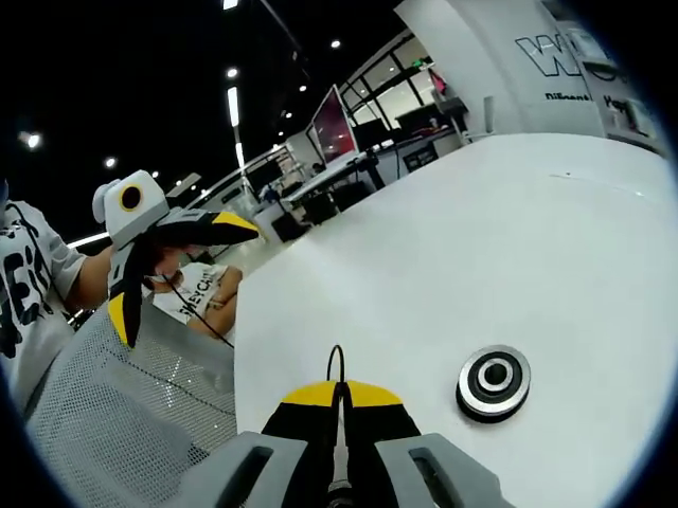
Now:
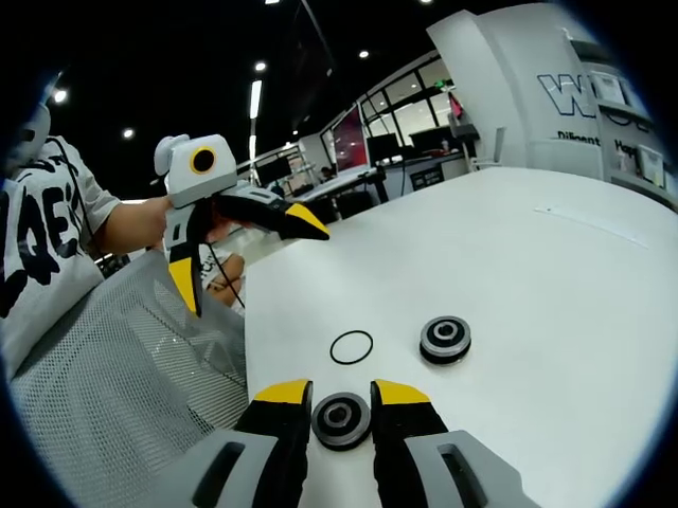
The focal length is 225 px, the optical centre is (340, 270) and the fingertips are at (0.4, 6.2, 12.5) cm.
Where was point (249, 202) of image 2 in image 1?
[183, 225]
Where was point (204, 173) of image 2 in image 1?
[135, 209]
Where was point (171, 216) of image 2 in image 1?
[114, 258]
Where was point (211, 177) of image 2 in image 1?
[142, 211]
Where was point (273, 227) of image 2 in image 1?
[210, 242]
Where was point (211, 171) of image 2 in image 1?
[141, 206]
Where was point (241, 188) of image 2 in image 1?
[174, 214]
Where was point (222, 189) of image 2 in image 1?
[157, 220]
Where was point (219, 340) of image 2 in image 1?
[206, 376]
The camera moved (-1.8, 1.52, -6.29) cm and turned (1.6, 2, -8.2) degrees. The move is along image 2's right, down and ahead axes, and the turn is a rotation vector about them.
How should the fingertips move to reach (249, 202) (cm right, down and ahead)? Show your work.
In image 1: (183, 225)
Lens distortion: too large to triangulate
Depth by eye ≈ 20.5 cm
Right of the camera ≈ -9.2 cm
Down from the camera ≈ -6.8 cm
Offset = (right, down, depth) - fingertips = (-9.2, -6.8, 20.5) - (0.4, 6.2, 12.5) = (-9.6, -13.0, 8.0) cm
Between the fingers? no
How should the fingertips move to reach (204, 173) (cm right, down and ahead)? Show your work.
In image 1: (135, 209)
Lens distortion: too large to triangulate
Depth by eye ≈ 18.1 cm
Right of the camera ≈ -13.7 cm
Down from the camera ≈ -9.9 cm
Offset = (right, down, depth) - fingertips = (-13.7, -9.9, 18.1) - (0.4, 6.2, 12.5) = (-14.1, -16.1, 5.6) cm
Between the fingers? no
